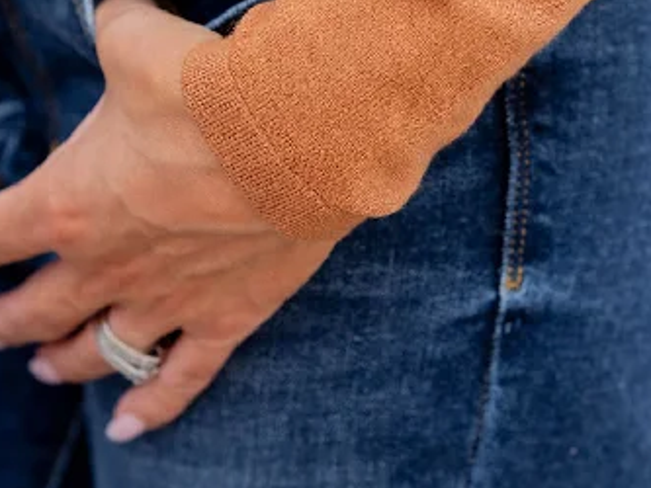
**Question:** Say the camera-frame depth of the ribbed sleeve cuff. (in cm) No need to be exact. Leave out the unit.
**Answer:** 81

